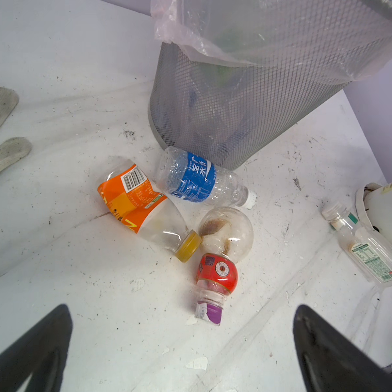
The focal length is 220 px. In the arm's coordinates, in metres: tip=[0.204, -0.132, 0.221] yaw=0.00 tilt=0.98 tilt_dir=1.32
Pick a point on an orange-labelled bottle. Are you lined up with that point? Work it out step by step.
Orange-labelled bottle: at (135, 198)
Going straight down, the gripper lands at: (121, 314)
Offset right in the picture ≈ -0.002 m
Offset up in the picture ≈ 0.132 m
Picture right, in the arm's axes = (cos(yaw), sin(yaw)) = (cos(0.00), sin(0.00)) = (1.000, 0.000)
Picture up, in the arm's axes = (-sin(yaw), cos(yaw)) = (0.000, 1.000)
Move = offset right × picture right + offset up × picture up = -0.002 × (1.000, 0.000) + 0.132 × (0.000, 1.000) = (-0.002, 0.132) m
Target = tip + move = (0.204, -0.132) + (-0.002, 0.132) = (0.202, 0.000) m
Distance to move = √((-0.002)² + 0.132²) = 0.132 m
Lined up (within 0.02 m)? 0.132 ≥ 0.02, so no
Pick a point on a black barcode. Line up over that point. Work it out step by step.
Black barcode: at (133, 179)
Going straight down, the gripper lands at: (121, 314)
Offset right in the picture ≈ -0.008 m (as if seen from straight overhead; perspective puts the point's pixel right of the landing spot)
Offset up in the picture ≈ 0.152 m
Picture right, in the arm's axes = (cos(yaw), sin(yaw)) = (cos(0.00), sin(0.00)) = (1.000, 0.000)
Picture up, in the arm's axes = (-sin(yaw), cos(yaw)) = (0.000, 1.000)
Move = offset right × picture right + offset up × picture up = -0.008 × (1.000, 0.000) + 0.152 × (0.000, 1.000) = (-0.008, 0.152) m
Target = tip + move = (0.204, -0.132) + (-0.008, 0.152) = (0.196, 0.020) m
Distance to move = √((-0.008)² + 0.152²) = 0.152 m
Lined up already (within 0.02 m)? 0.152 ≥ 0.02, so no
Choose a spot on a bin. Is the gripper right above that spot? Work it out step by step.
Bin: at (216, 112)
Going straight down, the gripper lands at: (121, 314)
Offset right in the picture ≈ 0.069 m
Offset up in the picture ≈ 0.203 m
Picture right, in the arm's axes = (cos(yaw), sin(yaw)) = (cos(0.00), sin(0.00)) = (1.000, 0.000)
Picture up, in the arm's axes = (-sin(yaw), cos(yaw)) = (0.000, 1.000)
Move = offset right × picture right + offset up × picture up = 0.069 × (1.000, 0.000) + 0.203 × (0.000, 1.000) = (0.069, 0.203) m
Target = tip + move = (0.204, -0.132) + (0.069, 0.203) = (0.273, 0.071) m
Distance to move = √(0.069² + 0.203²) = 0.214 m
Lined up (within 0.02 m)? 0.214 ≥ 0.02, so no
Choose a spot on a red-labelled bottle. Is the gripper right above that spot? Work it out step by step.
Red-labelled bottle: at (218, 270)
Going straight down, the gripper lands at: (121, 314)
Offset right in the picture ≈ 0.104 m
Offset up in the picture ≈ 0.046 m
Picture right, in the arm's axes = (cos(yaw), sin(yaw)) = (cos(0.00), sin(0.00)) = (1.000, 0.000)
Picture up, in the arm's axes = (-sin(yaw), cos(yaw)) = (0.000, 1.000)
Move = offset right × picture right + offset up × picture up = 0.104 × (1.000, 0.000) + 0.046 × (0.000, 1.000) = (0.104, 0.046) m
Target = tip + move = (0.204, -0.132) + (0.104, 0.046) = (0.308, -0.086) m
Distance to move = √(0.104² + 0.046²) = 0.114 m
Lined up (within 0.02 m)? 0.114 ≥ 0.02, so no
